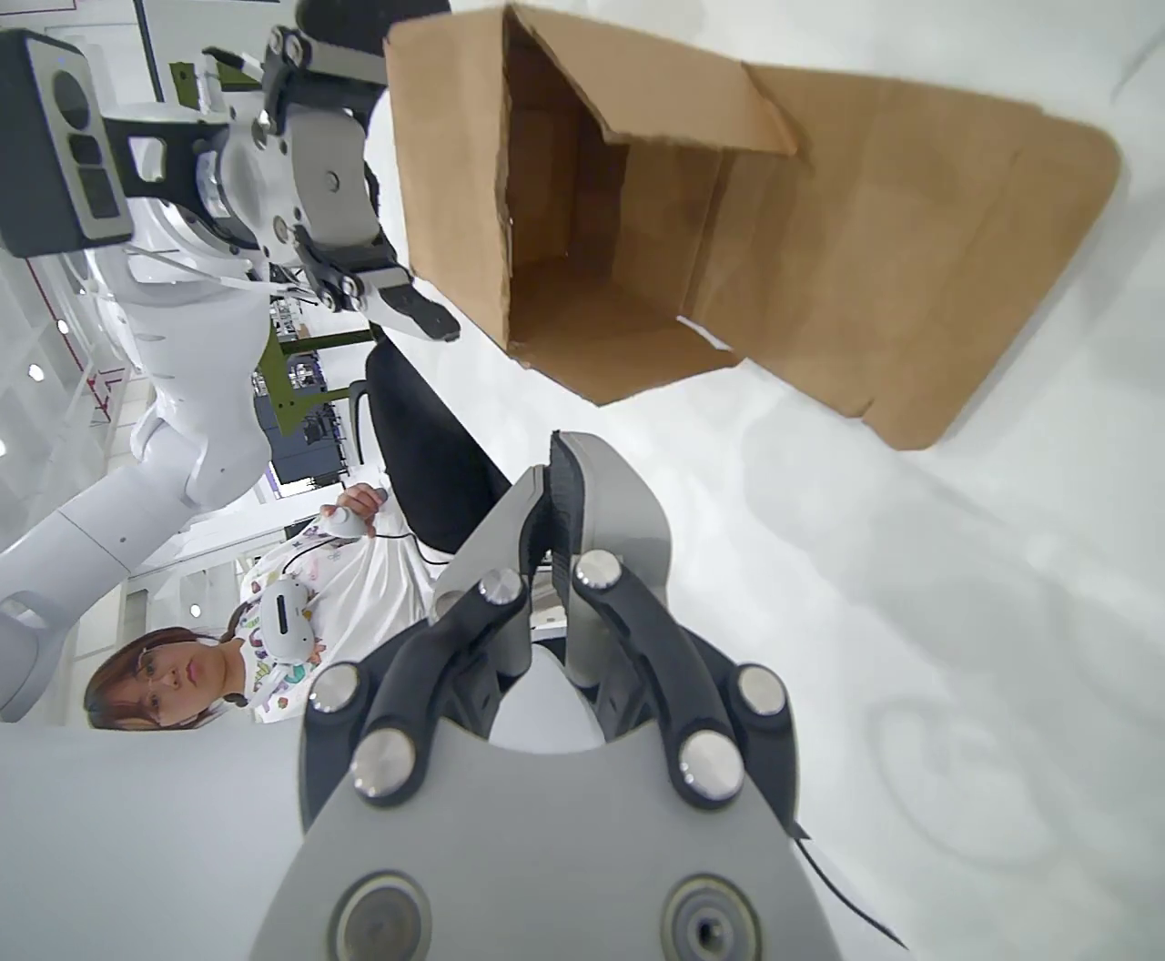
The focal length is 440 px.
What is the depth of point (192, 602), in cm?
422.7
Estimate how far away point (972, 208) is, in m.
0.091
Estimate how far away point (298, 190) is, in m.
0.177
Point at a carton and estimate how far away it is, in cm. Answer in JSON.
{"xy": [637, 210], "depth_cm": 17.4}
